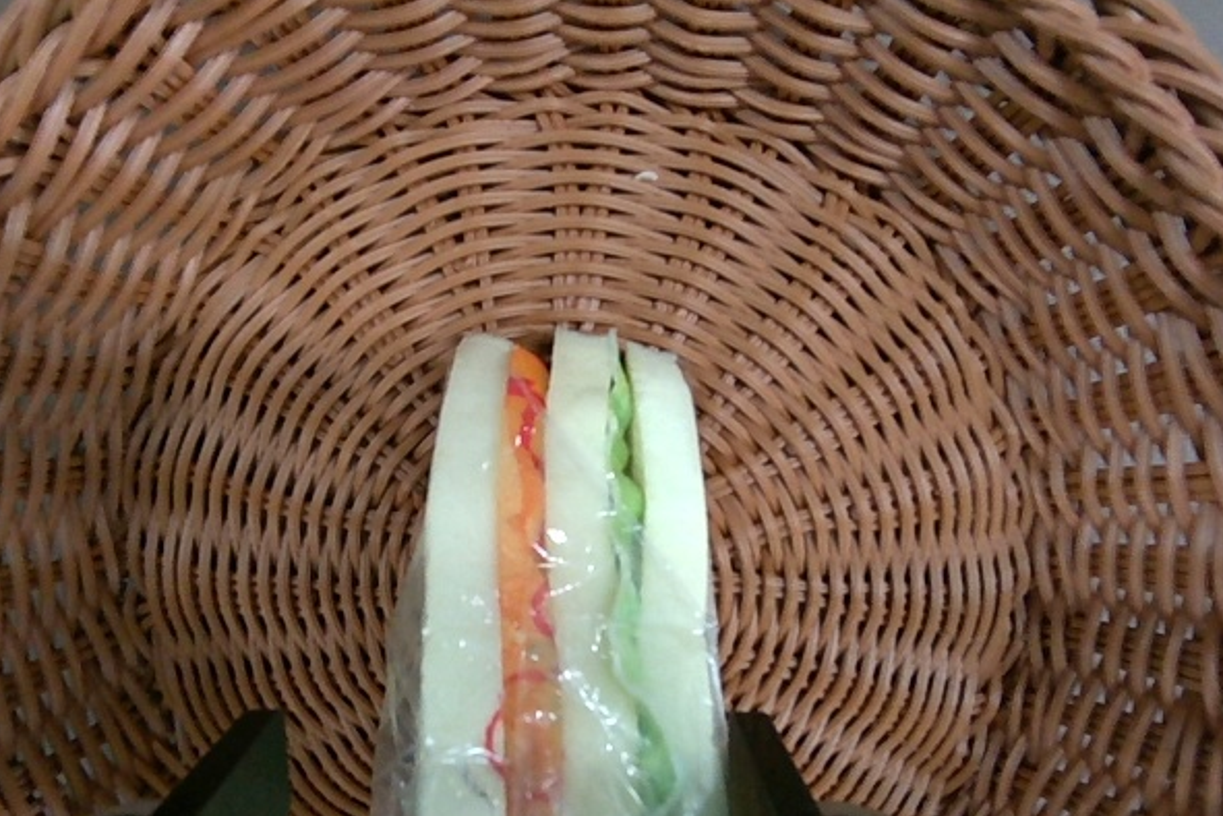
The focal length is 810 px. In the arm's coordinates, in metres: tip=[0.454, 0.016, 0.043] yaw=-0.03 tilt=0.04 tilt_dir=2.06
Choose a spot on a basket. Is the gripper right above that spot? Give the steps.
Basket: at (909, 204)
Where the gripper would land: (513, 729)
Offset right in the image ≈ 0.086 m
Offset up in the image ≈ 0.108 m
Image right, in the arm's axes = (cos(yaw), sin(yaw)) = (cos(-0.03), sin(-0.03)) = (1.000, -0.030)
Image up, in the arm's axes = (-sin(yaw), cos(yaw)) = (0.030, 1.000)
Move = offset right × image right + offset up × image up = 0.086 × (1.000, -0.030) + 0.108 × (0.030, 1.000) = (0.089, 0.105) m
Target = tip + move = (0.454, 0.016) + (0.089, 0.105) = (0.543, 0.121) m
Distance to move = √(0.089² + 0.105²) = 0.138 m
Lined up (within 0.02 m)? 0.138 ≥ 0.02, so no
